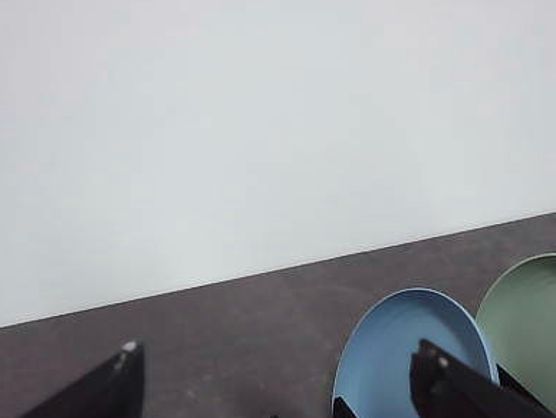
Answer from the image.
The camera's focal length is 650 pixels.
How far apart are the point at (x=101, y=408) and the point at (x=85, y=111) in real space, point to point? 73.5 cm
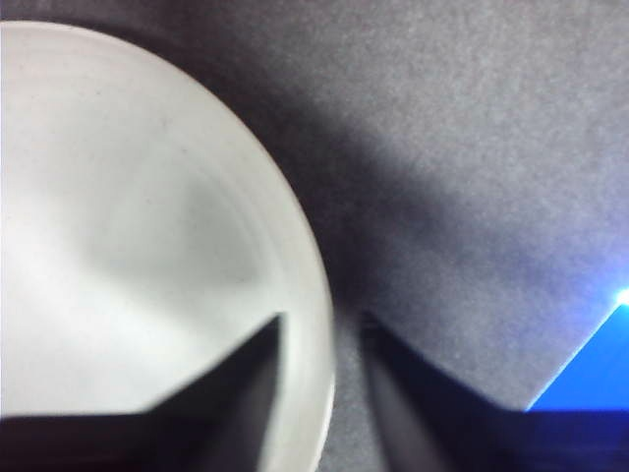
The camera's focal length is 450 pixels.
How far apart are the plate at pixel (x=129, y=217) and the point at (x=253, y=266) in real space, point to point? 4.6 cm
